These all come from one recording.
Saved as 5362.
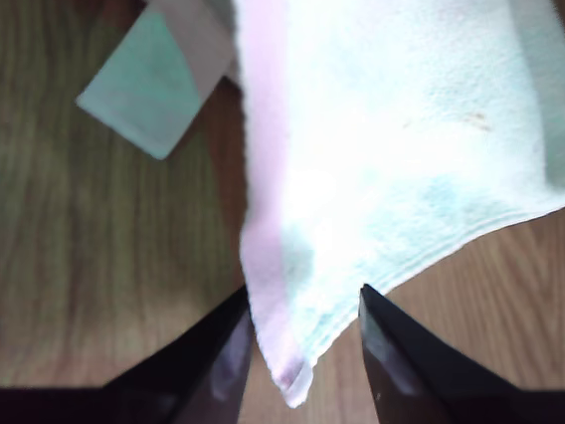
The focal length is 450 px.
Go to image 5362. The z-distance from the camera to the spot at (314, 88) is 16 cm.
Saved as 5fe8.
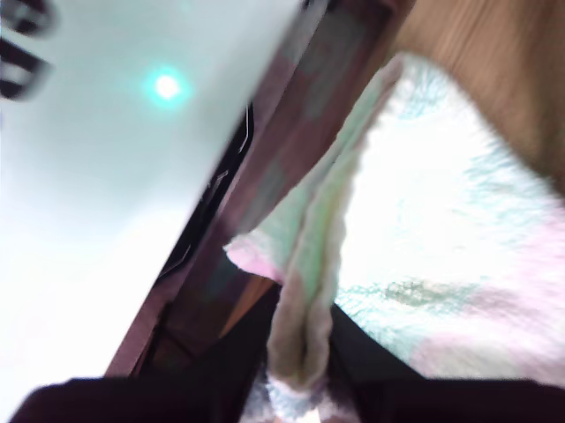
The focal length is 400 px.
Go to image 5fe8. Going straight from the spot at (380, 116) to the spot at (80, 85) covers 10 cm.
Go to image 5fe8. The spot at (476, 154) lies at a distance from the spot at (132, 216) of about 13 cm.
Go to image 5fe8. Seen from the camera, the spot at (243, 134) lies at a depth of 15 cm.
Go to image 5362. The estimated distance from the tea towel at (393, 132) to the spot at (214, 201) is 8 cm.
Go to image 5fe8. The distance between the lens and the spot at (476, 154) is 16 cm.
